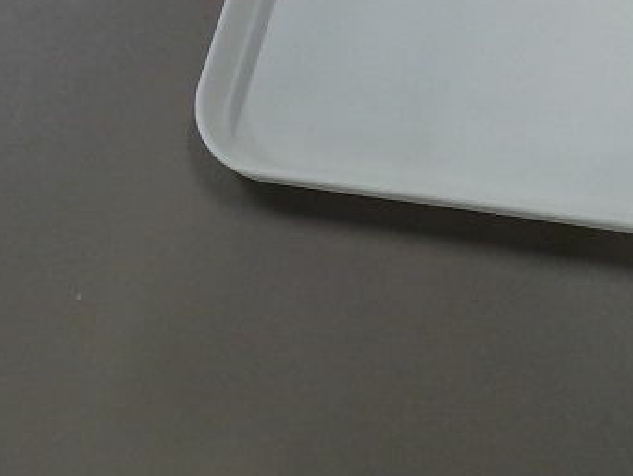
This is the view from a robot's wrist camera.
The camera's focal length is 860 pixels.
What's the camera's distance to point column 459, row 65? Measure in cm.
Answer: 32.2 cm, roughly.
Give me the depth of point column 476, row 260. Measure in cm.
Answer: Roughly 29.4 cm.
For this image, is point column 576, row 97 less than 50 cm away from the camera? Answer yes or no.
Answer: Yes
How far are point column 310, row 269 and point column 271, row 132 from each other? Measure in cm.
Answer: Roughly 5.8 cm.
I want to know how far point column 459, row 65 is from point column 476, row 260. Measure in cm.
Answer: Somewhere around 7.6 cm.
